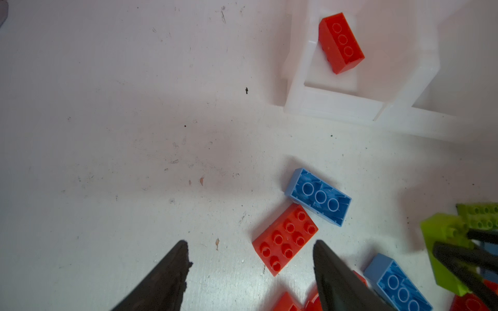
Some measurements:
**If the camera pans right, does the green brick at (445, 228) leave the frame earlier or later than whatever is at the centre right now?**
later

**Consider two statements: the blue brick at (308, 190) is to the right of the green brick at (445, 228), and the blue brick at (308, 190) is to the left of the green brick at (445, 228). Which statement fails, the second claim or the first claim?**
the first claim

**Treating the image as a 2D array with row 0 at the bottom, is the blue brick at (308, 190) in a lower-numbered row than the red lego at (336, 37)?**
yes

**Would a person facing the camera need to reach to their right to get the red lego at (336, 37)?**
no

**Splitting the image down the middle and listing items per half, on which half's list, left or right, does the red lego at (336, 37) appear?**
right

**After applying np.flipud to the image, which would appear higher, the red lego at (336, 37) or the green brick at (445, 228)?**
the green brick

